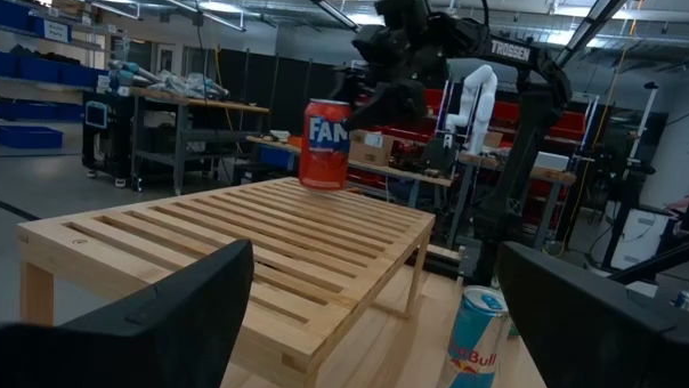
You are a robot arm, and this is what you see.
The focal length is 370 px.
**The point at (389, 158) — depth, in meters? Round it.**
3.09 meters

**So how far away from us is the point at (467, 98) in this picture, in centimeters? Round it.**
280 centimeters

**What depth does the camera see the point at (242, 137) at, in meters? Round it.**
3.81 meters

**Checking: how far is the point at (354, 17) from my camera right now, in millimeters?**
4875 millimeters

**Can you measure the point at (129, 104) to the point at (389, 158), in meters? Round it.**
2.58 meters

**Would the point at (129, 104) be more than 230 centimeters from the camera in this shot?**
yes

